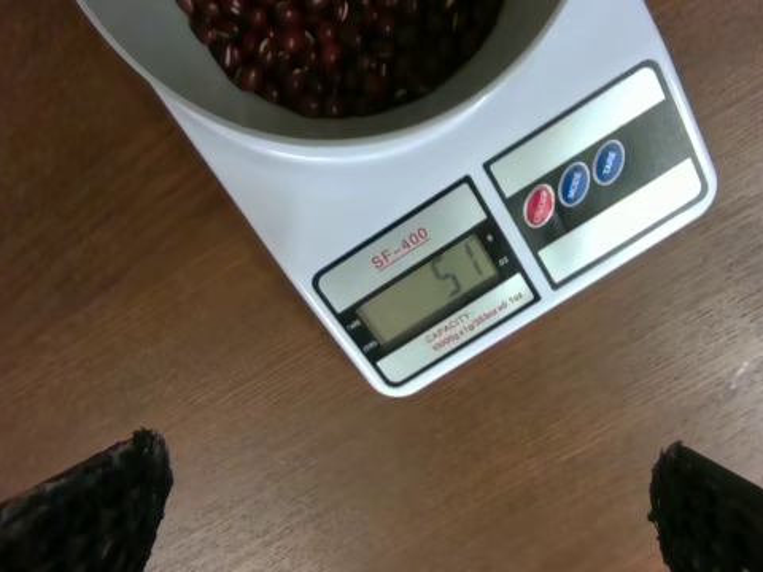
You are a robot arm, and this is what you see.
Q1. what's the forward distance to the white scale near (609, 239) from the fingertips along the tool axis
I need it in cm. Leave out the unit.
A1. 11.1

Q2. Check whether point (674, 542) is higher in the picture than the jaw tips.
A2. no

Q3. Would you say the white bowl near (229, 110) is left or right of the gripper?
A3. left

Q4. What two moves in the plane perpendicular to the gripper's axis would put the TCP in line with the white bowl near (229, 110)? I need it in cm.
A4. 4.6 to the left; 5.6 up

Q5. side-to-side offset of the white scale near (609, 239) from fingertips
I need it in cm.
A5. 7.1 to the right

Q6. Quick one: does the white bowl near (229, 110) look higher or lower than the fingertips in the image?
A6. higher

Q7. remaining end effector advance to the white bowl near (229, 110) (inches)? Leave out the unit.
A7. 2.5

